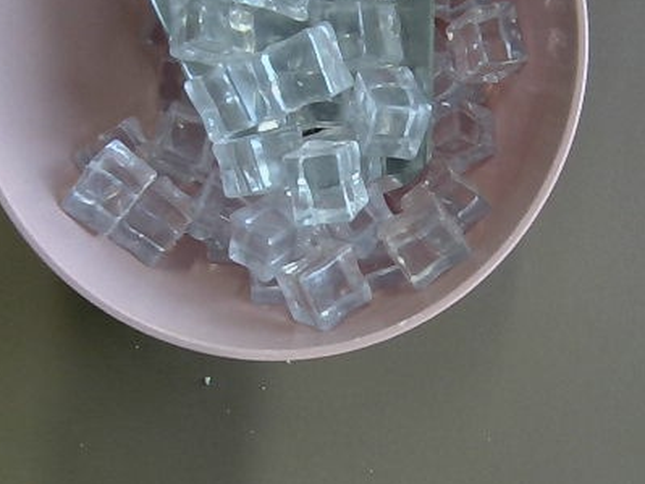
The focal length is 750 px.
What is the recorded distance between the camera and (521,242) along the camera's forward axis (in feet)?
1.087

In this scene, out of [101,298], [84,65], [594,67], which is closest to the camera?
[101,298]

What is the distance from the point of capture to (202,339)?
0.245 m

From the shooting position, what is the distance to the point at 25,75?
272mm

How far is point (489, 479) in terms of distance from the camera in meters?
0.336

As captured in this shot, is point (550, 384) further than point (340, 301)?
Yes

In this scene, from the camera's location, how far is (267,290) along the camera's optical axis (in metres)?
0.283

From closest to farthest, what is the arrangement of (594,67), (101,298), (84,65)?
1. (101,298)
2. (84,65)
3. (594,67)

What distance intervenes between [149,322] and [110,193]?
0.187 feet

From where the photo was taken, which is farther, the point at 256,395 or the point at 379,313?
the point at 256,395

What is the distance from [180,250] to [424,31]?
126 millimetres

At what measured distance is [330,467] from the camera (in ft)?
1.119

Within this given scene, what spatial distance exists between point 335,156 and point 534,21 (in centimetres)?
8.9

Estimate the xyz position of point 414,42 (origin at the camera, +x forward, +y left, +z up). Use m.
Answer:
(0.247, -0.031, 0.066)

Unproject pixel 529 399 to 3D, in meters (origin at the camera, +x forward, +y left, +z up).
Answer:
(0.334, -0.094, -0.071)

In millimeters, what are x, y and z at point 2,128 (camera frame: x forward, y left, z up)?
(257, 107, 38)

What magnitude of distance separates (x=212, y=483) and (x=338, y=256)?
0.147 meters

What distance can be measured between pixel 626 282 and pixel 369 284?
13.5 cm

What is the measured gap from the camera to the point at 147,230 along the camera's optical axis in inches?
11.06

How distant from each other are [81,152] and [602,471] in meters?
0.262

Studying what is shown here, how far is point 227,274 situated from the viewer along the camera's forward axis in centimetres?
30.3

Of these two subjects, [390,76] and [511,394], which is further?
[511,394]

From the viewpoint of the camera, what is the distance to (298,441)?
0.342m
